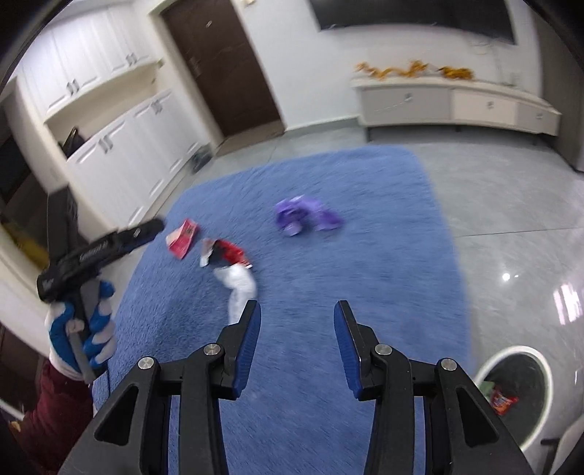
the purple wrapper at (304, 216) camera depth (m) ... 0.30
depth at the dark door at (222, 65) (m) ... 1.70
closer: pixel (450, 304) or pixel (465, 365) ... pixel (465, 365)
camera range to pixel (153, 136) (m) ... 1.62
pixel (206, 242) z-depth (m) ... 0.34
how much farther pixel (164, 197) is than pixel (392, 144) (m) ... 0.56
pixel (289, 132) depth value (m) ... 1.71
